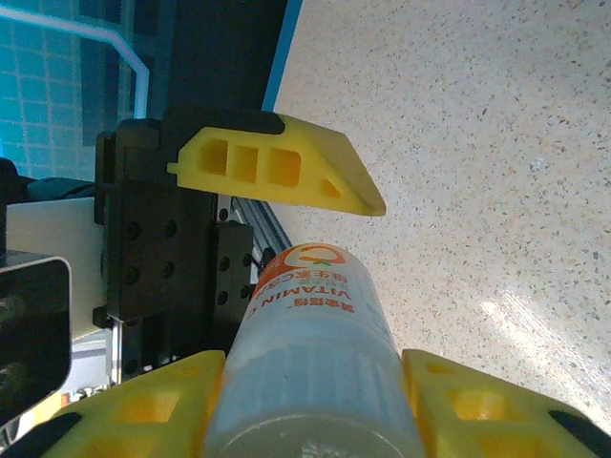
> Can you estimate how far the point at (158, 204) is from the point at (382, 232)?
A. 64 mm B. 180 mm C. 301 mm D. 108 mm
C
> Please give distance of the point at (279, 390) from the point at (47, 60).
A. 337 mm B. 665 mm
B
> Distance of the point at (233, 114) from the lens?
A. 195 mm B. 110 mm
B
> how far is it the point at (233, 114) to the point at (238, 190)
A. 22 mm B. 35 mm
A
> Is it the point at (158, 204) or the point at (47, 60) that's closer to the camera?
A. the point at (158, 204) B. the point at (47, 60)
A
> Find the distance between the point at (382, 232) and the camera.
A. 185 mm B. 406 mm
B
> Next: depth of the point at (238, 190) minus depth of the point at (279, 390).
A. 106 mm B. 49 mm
B
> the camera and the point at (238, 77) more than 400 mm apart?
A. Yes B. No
A
